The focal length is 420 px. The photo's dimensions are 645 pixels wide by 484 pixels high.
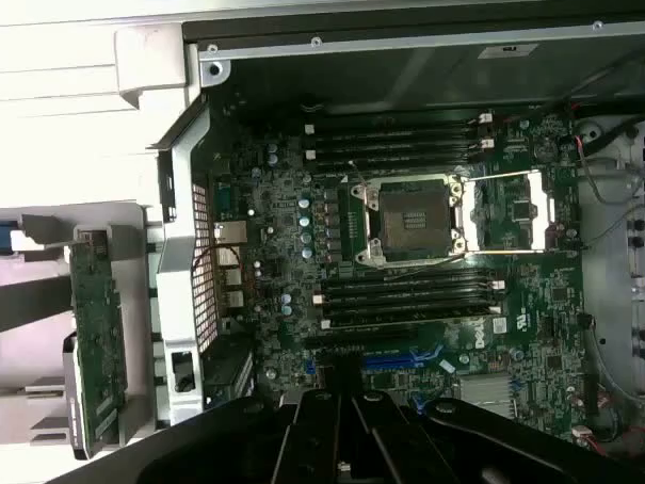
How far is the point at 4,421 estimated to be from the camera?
1.182ft

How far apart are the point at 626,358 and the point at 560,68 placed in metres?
0.268

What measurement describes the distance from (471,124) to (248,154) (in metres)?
0.186

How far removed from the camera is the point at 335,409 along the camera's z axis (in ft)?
0.332

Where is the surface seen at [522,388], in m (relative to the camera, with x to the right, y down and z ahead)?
(0.172, 0.126, 0.360)

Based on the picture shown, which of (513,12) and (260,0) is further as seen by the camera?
(260,0)

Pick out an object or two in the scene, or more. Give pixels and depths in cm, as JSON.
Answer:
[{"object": "gpu", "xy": [94, 338], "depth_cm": 30.2}, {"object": "processor socket", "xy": [415, 221], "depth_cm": 35.2}]

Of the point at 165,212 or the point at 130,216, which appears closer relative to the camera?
the point at 165,212

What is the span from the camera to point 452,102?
0.341 m

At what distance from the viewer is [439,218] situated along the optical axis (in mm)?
352

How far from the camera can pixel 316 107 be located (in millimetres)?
326

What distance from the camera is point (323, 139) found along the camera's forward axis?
34.2cm

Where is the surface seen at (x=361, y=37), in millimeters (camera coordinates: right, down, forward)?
(19, -98, 201)

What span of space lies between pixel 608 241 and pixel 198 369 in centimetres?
36.5

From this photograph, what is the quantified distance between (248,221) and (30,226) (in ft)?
0.567

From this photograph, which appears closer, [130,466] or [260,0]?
[130,466]

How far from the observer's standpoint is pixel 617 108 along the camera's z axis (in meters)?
0.371

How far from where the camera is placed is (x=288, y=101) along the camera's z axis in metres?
0.307
